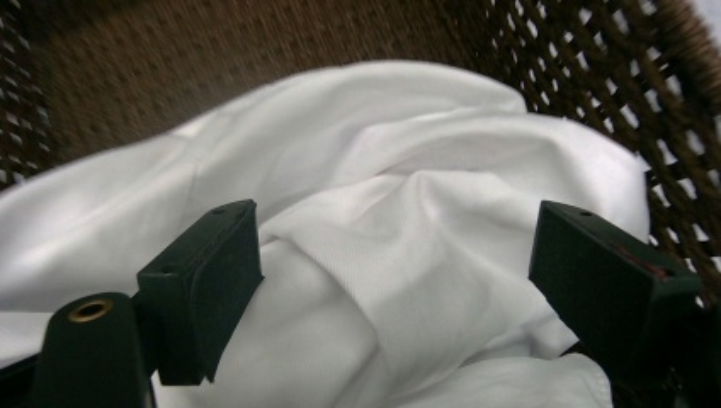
[request] From this vantage point, how far off is the surface at (238, 170)? Roughly is fine. Reply in plain English.
[reply] The image puts the surface at (238, 170) at a depth of 20 cm.
[request] Give me the depth of the surface at (63, 118). Roughly is fine. Reply in plain English.
[reply] The surface at (63, 118) appears at a camera distance of 21 cm.
[request] At what distance from the camera does the surface at (289, 26) appear? Roughly is fine. Reply in plain English.
[reply] Along the camera's viewing axis, the surface at (289, 26) is 22 cm out.
[request] please estimate depth for the surface at (446, 376)
Roughly is fine. Reply in plain English.
[reply] The camera sees the surface at (446, 376) at a depth of 18 cm.
[request] What's the distance from my viewpoint to the surface at (388, 51)? Roughly is fine. Reply in plain English.
[reply] The distance from the camera to the surface at (388, 51) comes out to 22 cm.
[request] Is the surface at (356, 16) in excess of 35 cm from the lens? Reply YES or NO.
[reply] NO
[request] Estimate the distance from the camera to the surface at (357, 160). Roughly is fine. Reply in plain English.
[reply] In this image, the depth of the surface at (357, 160) is roughly 21 cm.
